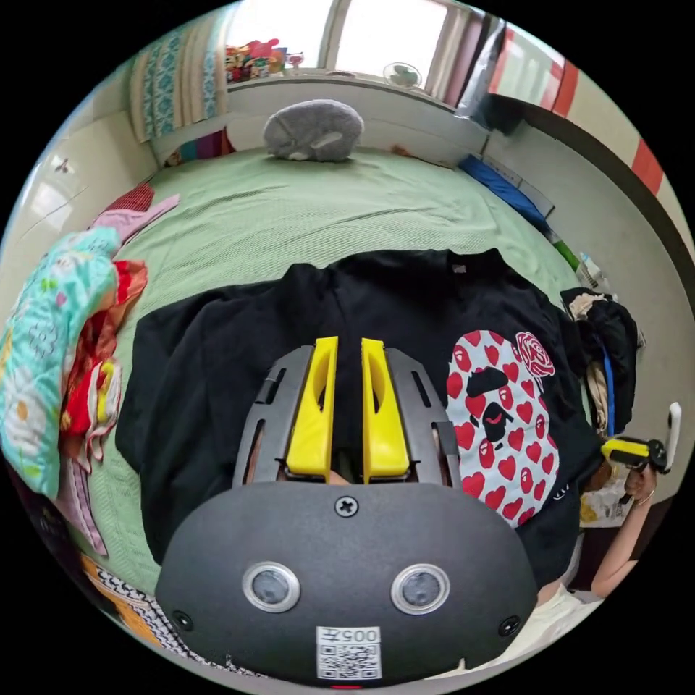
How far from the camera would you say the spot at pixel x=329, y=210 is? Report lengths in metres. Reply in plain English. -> The depth of the spot at pixel x=329, y=210 is 0.427 metres.
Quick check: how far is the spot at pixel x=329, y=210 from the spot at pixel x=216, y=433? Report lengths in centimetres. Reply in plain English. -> The distance from the spot at pixel x=329, y=210 to the spot at pixel x=216, y=433 is 51.1 centimetres.
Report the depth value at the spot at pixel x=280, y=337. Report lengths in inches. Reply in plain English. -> Looking through the camera, the spot at pixel x=280, y=337 is about 9.8 inches away.
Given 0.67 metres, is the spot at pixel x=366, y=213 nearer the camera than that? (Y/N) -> Y.
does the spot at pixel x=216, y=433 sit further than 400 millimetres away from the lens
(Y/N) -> N.
